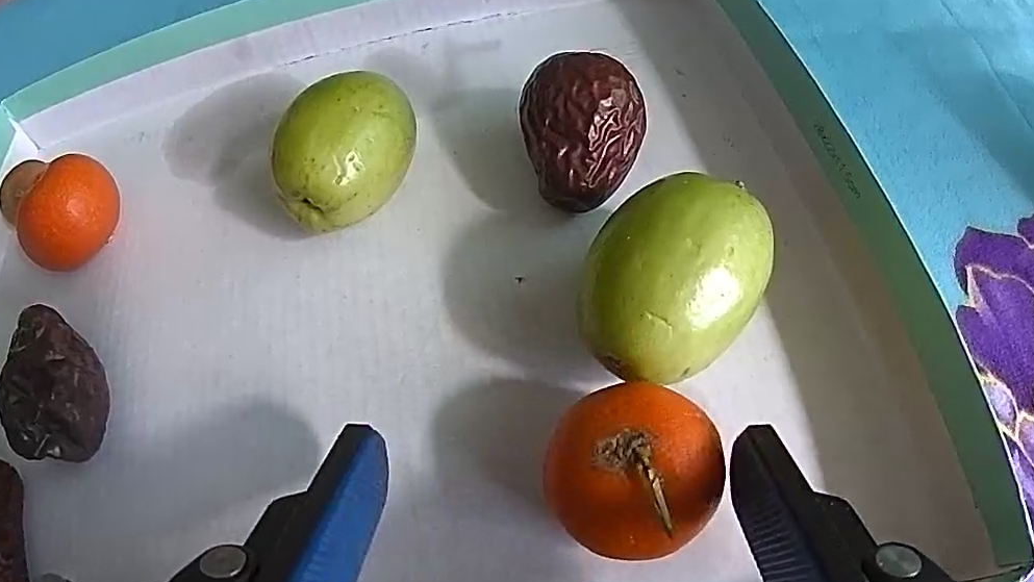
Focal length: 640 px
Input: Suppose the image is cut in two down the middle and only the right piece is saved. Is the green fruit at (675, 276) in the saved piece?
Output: yes
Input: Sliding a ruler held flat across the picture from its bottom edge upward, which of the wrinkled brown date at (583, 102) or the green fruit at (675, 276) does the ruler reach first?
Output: the green fruit
